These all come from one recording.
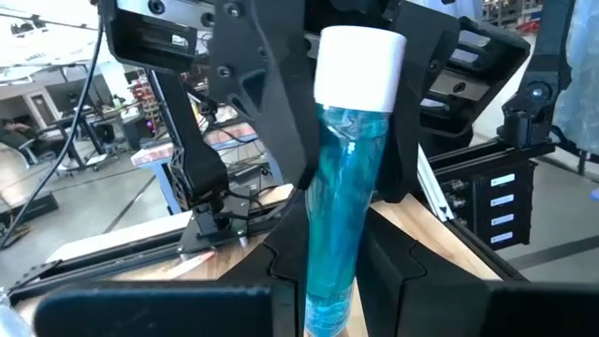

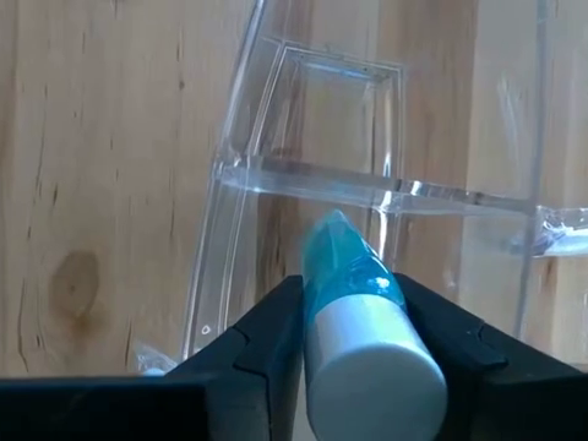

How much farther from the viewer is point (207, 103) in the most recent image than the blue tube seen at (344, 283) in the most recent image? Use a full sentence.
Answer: Behind the blue tube seen at (344, 283) in the most recent image, at a greater camera distance, sits point (207, 103) in the most recent image, by 6.5 cm.
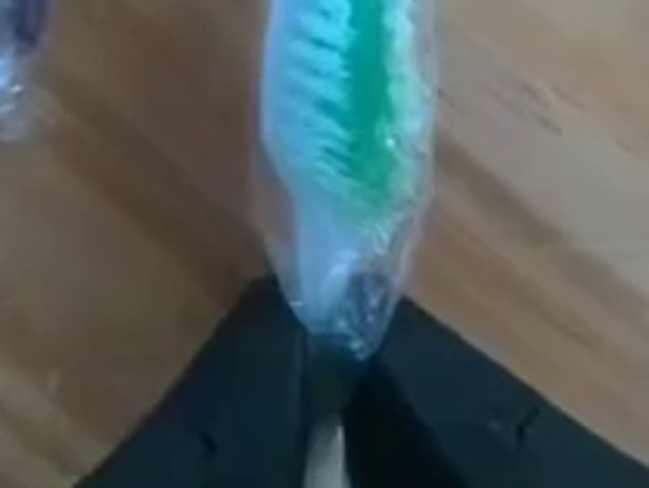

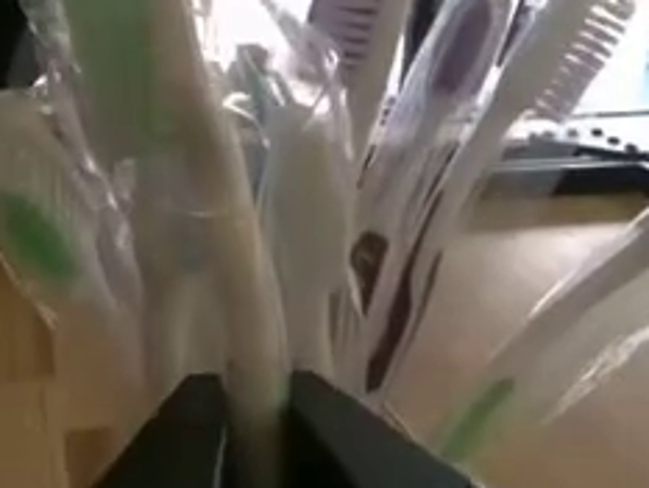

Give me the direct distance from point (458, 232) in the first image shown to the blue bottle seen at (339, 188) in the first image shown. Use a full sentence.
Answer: The distance from point (458, 232) in the first image shown to the blue bottle seen at (339, 188) in the first image shown is 40.7 cm.
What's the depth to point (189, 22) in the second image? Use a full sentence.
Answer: Point (189, 22) in the second image appears at a camera distance of 14.9 cm.
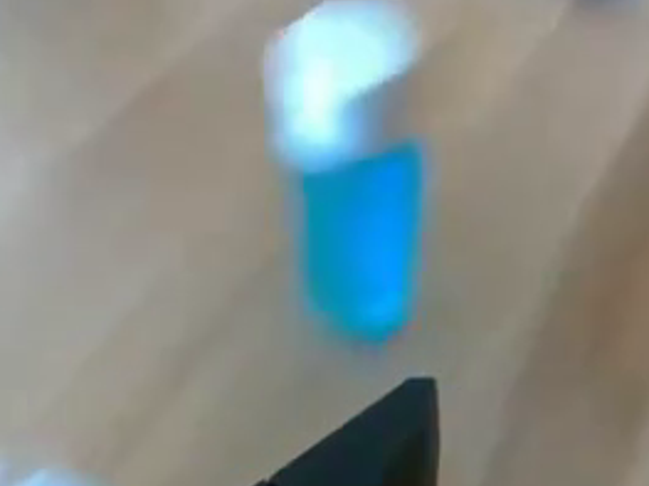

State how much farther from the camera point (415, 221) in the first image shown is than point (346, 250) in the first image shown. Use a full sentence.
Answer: The extra depth of point (415, 221) in the first image shown over point (346, 250) in the first image shown is 38.2 cm.
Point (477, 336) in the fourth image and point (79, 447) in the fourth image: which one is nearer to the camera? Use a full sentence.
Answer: Of point (79, 447) in the fourth image and point (477, 336) in the fourth image, the one nearer the lens is point (79, 447) in the fourth image.
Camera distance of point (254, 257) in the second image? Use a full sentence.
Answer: The range from the camera to point (254, 257) in the second image is 15.5 cm.
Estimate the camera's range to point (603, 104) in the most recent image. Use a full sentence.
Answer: Point (603, 104) in the most recent image has a depth from the camera of 25.7 cm.
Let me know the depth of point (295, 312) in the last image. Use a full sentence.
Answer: Looking through the camera, point (295, 312) in the last image is about 21.8 cm away.
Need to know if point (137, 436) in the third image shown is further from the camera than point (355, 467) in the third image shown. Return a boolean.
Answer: False
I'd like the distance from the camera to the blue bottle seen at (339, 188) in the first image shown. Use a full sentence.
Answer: The range from the camera to the blue bottle seen at (339, 188) in the first image shown is 8.1 cm.
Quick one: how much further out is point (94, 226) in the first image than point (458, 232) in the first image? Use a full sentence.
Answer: How much farther point (94, 226) in the first image is than point (458, 232) in the first image from the camera: 237.2 cm.
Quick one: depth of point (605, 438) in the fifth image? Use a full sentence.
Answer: Along the camera's viewing axis, point (605, 438) in the fifth image is 19.4 cm out.
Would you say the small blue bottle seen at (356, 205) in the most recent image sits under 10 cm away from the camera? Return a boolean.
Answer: False
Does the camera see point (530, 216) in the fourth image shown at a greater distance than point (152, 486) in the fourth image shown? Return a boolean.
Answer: True
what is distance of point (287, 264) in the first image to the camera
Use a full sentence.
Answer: The scene depth at point (287, 264) in the first image is 6.8 cm.
